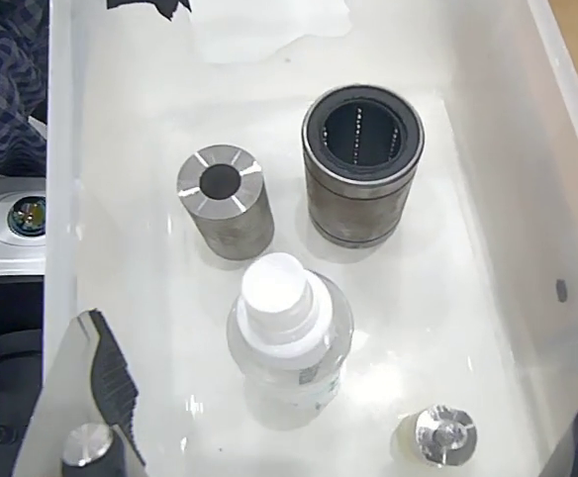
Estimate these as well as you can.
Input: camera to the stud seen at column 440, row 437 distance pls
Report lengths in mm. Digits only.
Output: 167
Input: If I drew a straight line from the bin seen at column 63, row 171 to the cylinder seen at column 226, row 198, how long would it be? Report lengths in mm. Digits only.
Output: 69
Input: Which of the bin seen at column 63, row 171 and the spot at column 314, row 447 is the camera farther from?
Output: spot at column 314, row 447
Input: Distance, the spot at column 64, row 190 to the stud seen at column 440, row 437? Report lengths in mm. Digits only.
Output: 157
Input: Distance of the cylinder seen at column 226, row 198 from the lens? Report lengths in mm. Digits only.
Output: 223
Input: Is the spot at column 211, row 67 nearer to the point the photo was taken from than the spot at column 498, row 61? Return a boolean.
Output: false
